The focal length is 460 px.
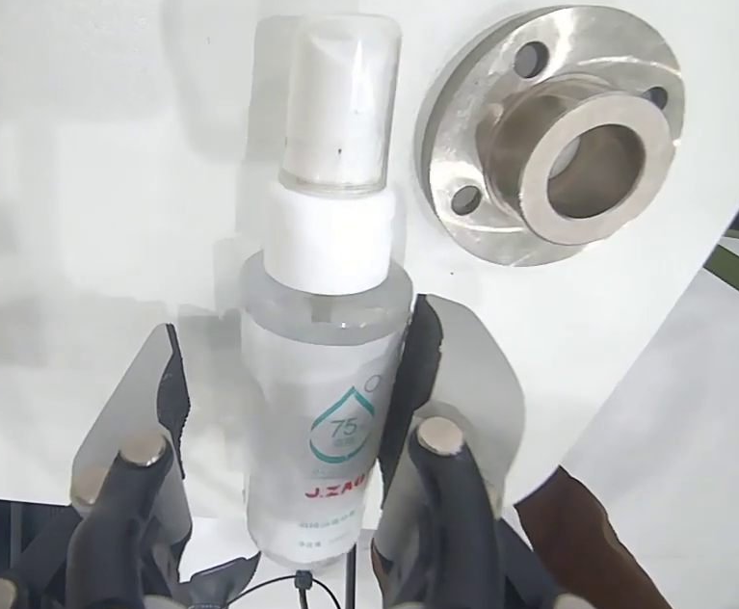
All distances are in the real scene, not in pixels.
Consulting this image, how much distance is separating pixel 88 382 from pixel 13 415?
33mm

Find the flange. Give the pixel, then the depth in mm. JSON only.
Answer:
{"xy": [551, 134], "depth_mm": 90}

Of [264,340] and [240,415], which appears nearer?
[264,340]

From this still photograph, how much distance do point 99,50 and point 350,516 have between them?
0.418 feet

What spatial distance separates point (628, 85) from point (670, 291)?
2.65 inches

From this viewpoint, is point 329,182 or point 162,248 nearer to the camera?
point 329,182

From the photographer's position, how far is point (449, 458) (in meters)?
0.08

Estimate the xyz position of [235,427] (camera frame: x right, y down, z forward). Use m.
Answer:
(-0.047, 0.042, 0.153)

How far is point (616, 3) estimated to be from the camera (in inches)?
3.99

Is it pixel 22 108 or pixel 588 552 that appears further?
pixel 588 552

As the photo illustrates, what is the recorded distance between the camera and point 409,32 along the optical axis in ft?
0.32

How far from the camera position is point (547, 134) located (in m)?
0.09

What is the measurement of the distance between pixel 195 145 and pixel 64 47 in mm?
32

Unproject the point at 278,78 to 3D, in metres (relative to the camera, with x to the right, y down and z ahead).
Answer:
(-0.020, -0.048, 0.099)

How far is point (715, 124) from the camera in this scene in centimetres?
11.9

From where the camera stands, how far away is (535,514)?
74.3cm

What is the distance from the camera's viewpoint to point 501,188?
101mm

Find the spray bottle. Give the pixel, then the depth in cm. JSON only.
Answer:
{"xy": [319, 403], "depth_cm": 9.9}

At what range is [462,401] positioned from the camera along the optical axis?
0.10 metres
